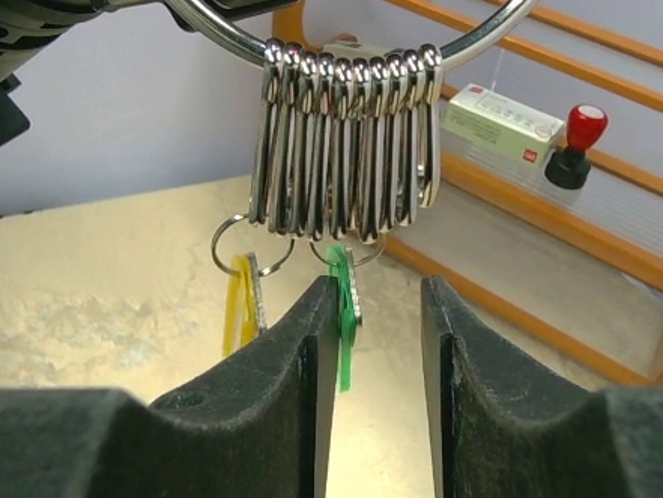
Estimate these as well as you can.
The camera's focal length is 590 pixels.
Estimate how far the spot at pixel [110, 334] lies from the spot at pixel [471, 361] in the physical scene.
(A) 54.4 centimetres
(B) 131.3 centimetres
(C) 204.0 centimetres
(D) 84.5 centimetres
A
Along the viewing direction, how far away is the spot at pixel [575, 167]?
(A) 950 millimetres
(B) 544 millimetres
B
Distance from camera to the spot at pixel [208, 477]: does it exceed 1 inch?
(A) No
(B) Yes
B
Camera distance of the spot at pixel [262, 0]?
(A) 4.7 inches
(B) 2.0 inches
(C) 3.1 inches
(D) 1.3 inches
A
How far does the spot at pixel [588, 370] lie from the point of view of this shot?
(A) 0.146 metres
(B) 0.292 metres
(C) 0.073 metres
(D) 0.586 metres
D
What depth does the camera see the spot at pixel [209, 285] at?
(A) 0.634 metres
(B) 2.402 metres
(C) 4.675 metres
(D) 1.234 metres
A
